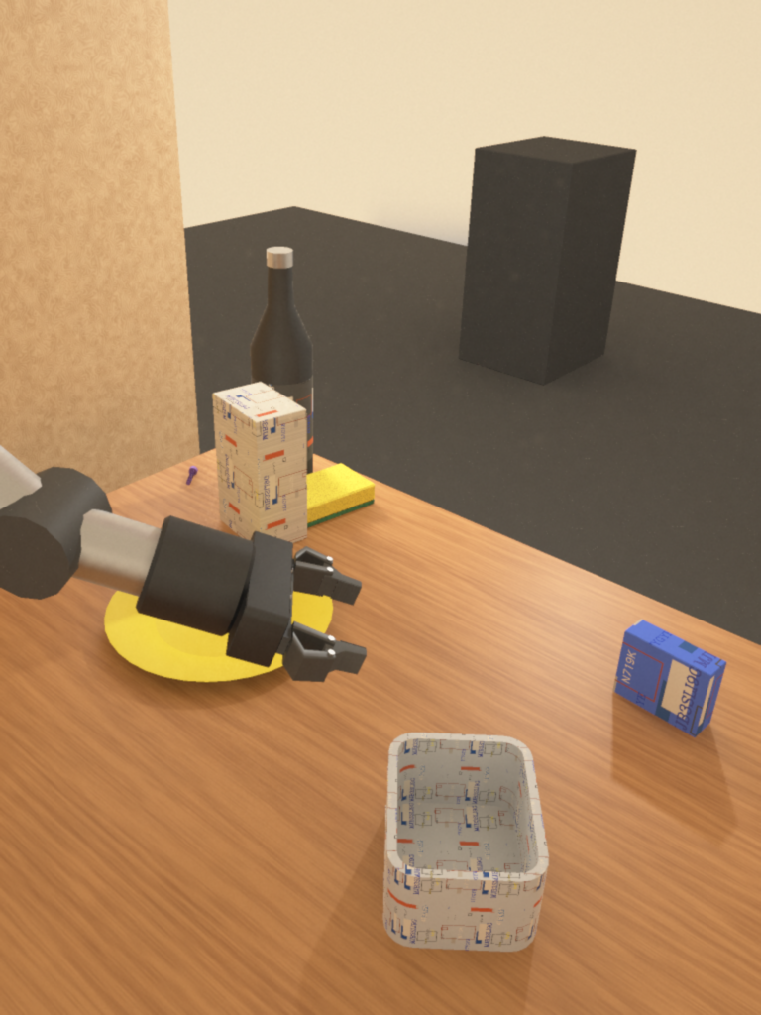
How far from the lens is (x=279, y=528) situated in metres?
1.06

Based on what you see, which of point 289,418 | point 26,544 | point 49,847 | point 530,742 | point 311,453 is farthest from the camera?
point 311,453

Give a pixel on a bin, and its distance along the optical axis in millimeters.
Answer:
(466, 830), 724 millimeters

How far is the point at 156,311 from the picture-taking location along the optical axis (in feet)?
4.35

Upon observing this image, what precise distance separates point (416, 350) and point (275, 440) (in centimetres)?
339.6

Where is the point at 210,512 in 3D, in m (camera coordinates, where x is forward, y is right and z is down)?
(1.140, -0.209, 0.007)

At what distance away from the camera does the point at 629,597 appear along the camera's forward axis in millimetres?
1013

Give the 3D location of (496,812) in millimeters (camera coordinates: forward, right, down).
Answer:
(740, 93, 243)

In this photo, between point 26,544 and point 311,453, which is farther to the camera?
point 311,453

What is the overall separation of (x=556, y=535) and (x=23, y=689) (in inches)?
88.34

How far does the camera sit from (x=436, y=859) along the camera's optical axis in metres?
0.70

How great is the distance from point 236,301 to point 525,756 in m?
4.44

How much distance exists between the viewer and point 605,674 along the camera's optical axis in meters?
0.90

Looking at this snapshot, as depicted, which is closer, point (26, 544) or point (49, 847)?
point (26, 544)

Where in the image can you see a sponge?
(336, 494)

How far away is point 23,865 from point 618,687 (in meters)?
0.53

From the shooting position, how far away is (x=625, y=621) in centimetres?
97.3

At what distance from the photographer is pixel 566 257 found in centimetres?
375.4

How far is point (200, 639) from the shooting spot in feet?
3.01
